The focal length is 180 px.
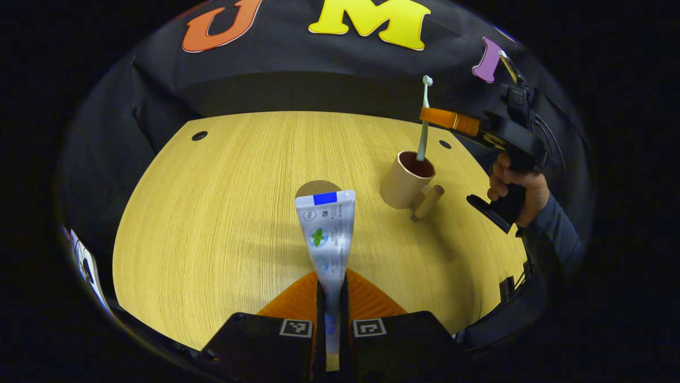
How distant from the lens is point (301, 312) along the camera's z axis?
77 millimetres

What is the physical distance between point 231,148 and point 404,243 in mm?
471

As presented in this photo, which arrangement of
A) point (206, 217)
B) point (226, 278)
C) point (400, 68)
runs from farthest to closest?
point (400, 68), point (206, 217), point (226, 278)

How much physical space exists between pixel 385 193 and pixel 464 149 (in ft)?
1.750

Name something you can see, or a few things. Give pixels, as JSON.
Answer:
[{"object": "grey-blue sleeve", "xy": [556, 240]}]

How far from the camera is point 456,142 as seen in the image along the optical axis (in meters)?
0.630

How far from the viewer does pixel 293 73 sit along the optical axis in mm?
445

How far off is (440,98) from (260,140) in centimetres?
57.7

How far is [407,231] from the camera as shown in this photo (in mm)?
310

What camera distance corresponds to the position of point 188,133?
43.0 centimetres

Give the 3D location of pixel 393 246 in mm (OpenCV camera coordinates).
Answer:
(93, 105, 287)

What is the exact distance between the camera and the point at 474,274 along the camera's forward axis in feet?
0.855

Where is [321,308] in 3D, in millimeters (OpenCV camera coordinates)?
(-10, 75, 82)

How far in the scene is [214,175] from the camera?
33.0 centimetres

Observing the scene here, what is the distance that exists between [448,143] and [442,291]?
60.8 cm

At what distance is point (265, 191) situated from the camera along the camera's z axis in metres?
0.323

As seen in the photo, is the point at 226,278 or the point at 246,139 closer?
the point at 226,278

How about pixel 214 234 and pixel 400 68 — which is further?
pixel 400 68
